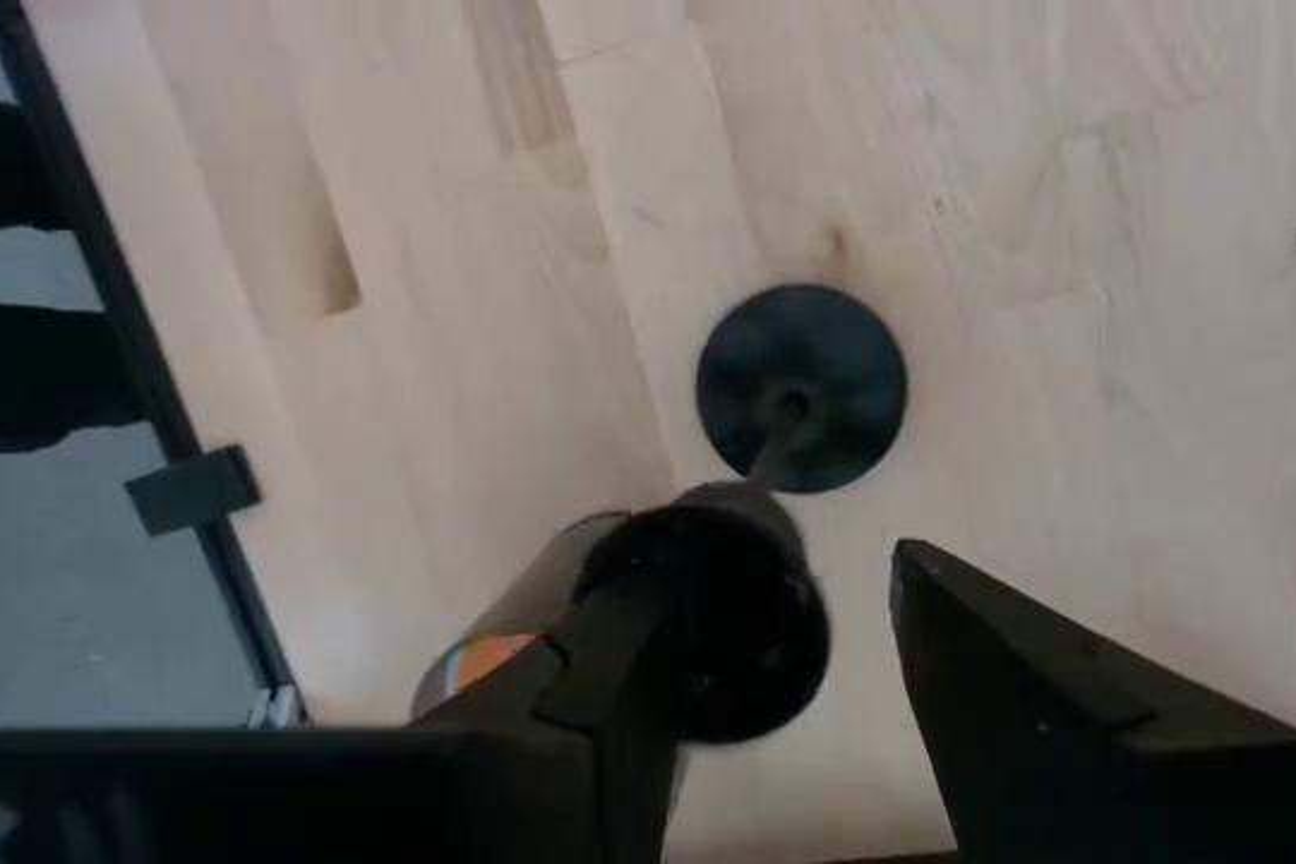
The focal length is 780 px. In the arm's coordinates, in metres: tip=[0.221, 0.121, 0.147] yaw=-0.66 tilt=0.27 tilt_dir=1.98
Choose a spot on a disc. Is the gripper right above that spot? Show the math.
Disc: at (800, 351)
Where the gripper would land: (788, 570)
Offset right in the picture ≈ -0.018 m
Offset up in the picture ≈ 0.014 m
Picture right, in the arm's axes = (cos(yaw), sin(yaw)) = (cos(-0.66), sin(-0.66)) = (0.790, -0.613)
Picture up, in the arm's axes = (-sin(yaw), cos(yaw)) = (0.613, 0.790)
Move = offset right × picture right + offset up × picture up = -0.018 × (0.790, -0.613) + 0.014 × (0.613, 0.790) = (-0.006, 0.022) m
Goal = tip + move = (0.221, 0.121) + (-0.006, 0.022) = (0.215, 0.143) m
Length of the move = √((-0.006)² + 0.022²) = 0.023 m
Lined up (within 0.02 m)? 0.023 ≥ 0.02, so no
